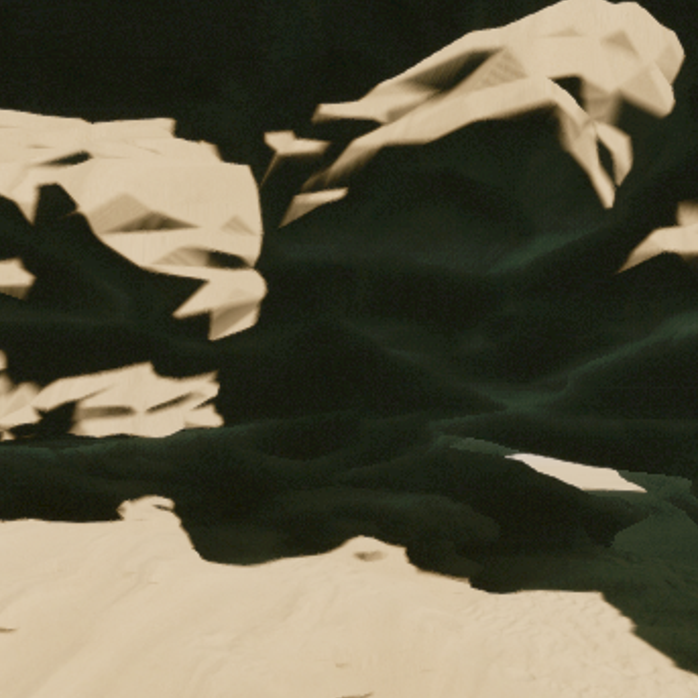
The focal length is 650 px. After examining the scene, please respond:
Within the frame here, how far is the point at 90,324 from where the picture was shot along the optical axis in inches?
528

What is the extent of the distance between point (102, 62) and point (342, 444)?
10865 mm

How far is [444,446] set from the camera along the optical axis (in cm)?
2094

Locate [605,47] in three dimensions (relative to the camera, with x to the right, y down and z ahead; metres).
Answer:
(3.93, -4.64, 10.02)

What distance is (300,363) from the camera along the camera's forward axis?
15.1m

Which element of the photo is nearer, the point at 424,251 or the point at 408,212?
the point at 408,212

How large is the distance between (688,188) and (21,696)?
538 inches

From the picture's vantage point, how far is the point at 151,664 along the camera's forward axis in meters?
10.1

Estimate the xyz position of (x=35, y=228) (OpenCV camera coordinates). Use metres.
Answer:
(-5.67, -2.17, 11.62)

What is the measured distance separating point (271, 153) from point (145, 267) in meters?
3.62

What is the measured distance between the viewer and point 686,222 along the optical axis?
11.7 m

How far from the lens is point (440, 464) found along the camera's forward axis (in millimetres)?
20125

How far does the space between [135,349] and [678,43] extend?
11194 millimetres

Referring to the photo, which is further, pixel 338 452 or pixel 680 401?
pixel 338 452

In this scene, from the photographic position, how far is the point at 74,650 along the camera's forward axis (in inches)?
410

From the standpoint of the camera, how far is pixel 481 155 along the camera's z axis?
10411 millimetres

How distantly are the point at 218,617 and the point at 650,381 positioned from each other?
1061 centimetres

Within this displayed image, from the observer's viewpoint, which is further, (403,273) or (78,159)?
(403,273)

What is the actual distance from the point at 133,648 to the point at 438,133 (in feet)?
30.9

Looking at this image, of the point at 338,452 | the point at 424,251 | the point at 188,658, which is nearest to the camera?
the point at 188,658

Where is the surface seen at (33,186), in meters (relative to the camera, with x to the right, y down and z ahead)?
(-5.60, -2.89, 11.38)

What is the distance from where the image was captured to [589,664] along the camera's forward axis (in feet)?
37.1

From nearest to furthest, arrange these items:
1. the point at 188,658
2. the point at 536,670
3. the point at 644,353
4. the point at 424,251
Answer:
1. the point at 188,658
2. the point at 536,670
3. the point at 424,251
4. the point at 644,353
